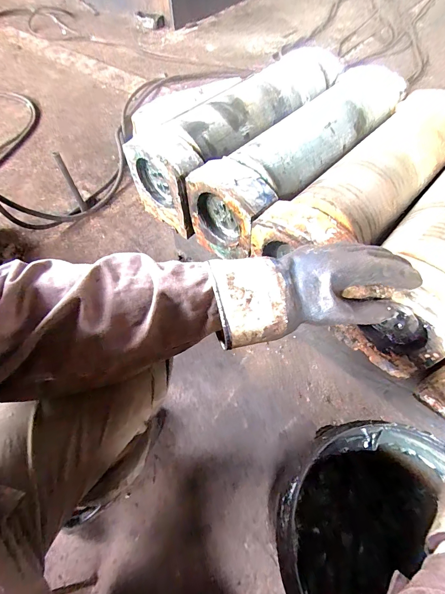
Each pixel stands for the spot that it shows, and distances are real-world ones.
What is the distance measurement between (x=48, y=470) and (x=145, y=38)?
1867 millimetres

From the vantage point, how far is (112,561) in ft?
2.061

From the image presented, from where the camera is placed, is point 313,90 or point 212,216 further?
point 313,90

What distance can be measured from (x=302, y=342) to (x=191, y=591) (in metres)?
0.596

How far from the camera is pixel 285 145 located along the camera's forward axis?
1.765 ft

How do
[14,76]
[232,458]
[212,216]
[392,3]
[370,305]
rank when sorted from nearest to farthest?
[370,305], [212,216], [232,458], [14,76], [392,3]

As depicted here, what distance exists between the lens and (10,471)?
33.1 centimetres

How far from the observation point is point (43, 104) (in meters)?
1.370

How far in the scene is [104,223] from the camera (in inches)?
42.87

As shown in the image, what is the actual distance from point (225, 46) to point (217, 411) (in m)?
1.872

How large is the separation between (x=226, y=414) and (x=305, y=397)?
8.27 inches

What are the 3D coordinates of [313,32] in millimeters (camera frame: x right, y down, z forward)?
(533, -1556, 1807)

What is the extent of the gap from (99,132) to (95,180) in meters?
0.307

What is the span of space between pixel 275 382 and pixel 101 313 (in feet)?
2.034

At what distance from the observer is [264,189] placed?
50.3 cm

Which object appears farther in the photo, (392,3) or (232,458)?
(392,3)

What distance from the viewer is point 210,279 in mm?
331

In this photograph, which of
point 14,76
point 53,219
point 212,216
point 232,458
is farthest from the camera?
point 14,76

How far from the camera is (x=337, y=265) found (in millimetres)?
329

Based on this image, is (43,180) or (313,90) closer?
(313,90)

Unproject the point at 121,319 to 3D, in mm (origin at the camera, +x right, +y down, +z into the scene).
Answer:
(-101, 23, 308)

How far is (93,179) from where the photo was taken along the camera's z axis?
3.955 ft

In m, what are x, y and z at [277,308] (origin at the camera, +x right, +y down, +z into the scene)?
(0.058, 0.012, 0.324)
